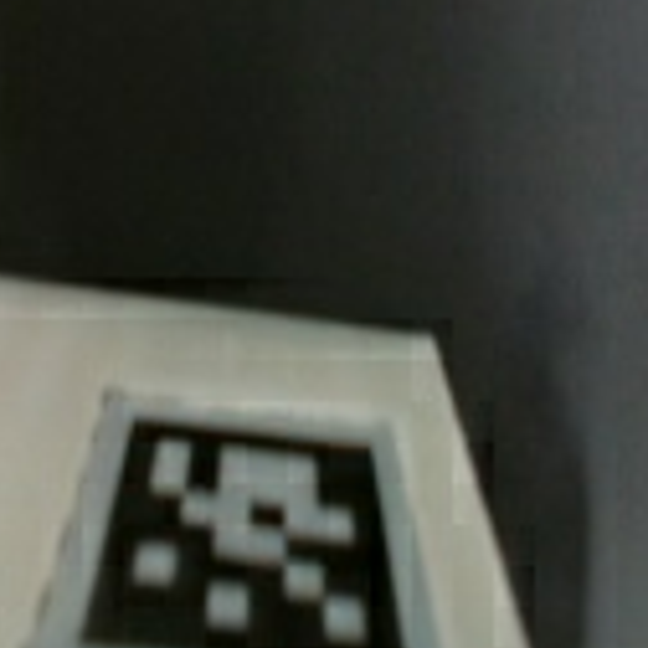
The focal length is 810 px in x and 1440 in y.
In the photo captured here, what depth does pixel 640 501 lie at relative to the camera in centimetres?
8.9

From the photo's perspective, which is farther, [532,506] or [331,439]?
[532,506]

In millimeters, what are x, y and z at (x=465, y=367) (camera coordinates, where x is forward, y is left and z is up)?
(85, -15, -3)

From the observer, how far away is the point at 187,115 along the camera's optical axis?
0.08 meters

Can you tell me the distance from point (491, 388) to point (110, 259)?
0.131ft

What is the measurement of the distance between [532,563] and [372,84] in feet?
0.11

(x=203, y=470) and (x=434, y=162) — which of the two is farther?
(x=434, y=162)

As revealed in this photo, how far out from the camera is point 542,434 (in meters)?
0.09

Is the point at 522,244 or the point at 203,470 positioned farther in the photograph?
the point at 522,244

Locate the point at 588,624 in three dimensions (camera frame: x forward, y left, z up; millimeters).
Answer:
(91, -29, -19)

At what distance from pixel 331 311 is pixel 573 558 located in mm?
31

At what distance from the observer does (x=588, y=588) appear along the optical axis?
0.296ft

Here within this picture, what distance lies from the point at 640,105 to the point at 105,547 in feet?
0.19

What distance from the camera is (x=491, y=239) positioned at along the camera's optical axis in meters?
0.08

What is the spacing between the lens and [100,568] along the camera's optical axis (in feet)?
0.17

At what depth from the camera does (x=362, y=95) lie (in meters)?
0.08

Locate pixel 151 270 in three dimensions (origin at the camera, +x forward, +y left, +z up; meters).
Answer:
(0.082, 0.017, 0.003)

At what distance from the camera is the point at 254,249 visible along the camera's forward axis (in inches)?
3.21

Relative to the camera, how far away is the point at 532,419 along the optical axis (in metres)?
0.09
